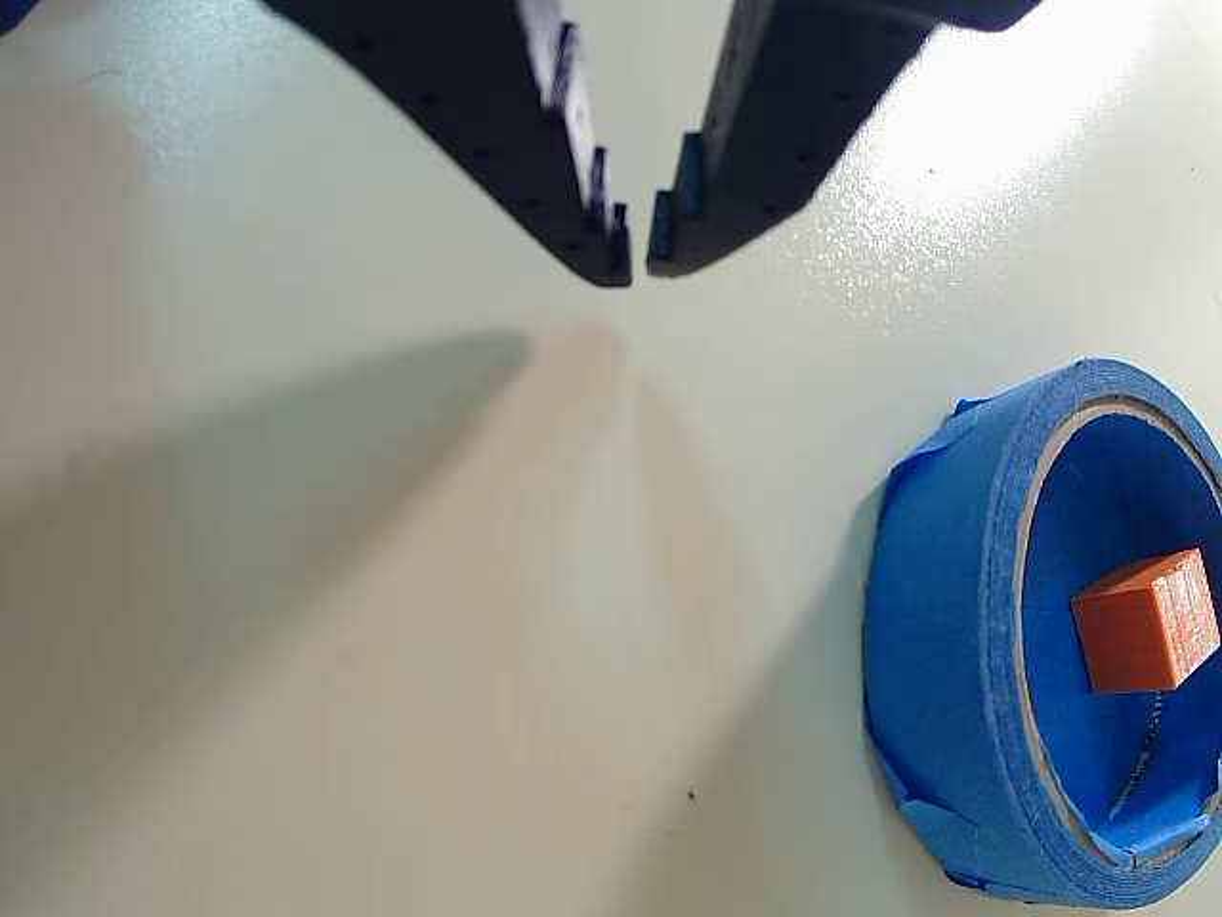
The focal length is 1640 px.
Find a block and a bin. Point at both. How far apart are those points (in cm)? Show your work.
Block: at (1146, 619), depth ≈ 17.4 cm
Bin: at (955, 631), depth ≈ 15.5 cm
Offset in the image plane ≈ 2.4 cm
Depth offset = 17.4 - 15.5 = 1.9 cm
Distance = √(offset in the image plane² + depth offset²) = √(2.4² + 1.9²) = 3.1 cm
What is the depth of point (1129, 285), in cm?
19.6
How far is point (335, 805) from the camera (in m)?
0.12
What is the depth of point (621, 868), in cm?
14.2
